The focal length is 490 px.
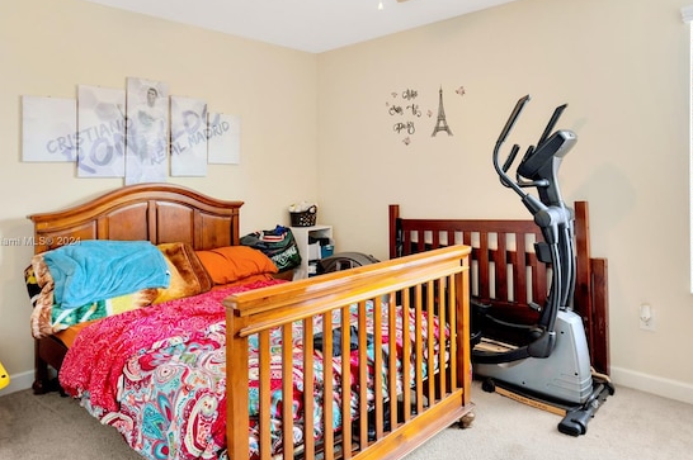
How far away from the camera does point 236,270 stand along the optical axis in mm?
3306

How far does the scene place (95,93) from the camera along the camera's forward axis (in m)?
3.11

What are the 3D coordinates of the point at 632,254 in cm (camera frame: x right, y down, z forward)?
(167, 14, 295)

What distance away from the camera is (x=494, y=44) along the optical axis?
340 cm

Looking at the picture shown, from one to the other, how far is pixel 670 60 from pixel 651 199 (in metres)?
0.76

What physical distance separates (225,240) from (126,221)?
773mm

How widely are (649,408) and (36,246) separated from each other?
11.8 ft

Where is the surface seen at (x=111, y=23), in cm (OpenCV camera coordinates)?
(-155, -136, 319)

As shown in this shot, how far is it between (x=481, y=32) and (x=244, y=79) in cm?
183

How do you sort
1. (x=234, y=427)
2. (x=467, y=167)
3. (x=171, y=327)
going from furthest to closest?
(x=467, y=167)
(x=171, y=327)
(x=234, y=427)

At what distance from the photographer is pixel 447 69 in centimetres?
364

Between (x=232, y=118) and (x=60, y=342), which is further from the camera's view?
(x=232, y=118)

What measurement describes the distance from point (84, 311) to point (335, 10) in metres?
2.49

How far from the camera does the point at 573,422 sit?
2453mm

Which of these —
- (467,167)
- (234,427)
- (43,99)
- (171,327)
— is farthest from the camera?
(467,167)

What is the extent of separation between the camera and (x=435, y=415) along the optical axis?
229 cm

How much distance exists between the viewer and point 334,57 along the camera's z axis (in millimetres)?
4390

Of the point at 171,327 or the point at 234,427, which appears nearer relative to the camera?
the point at 234,427

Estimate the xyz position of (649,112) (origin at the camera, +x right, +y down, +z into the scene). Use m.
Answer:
(1.69, -0.66, 2.85)

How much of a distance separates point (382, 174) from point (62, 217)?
2.36m

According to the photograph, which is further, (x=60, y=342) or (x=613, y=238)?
(x=613, y=238)

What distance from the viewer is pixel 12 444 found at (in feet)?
7.51

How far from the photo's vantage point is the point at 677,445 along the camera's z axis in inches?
92.0
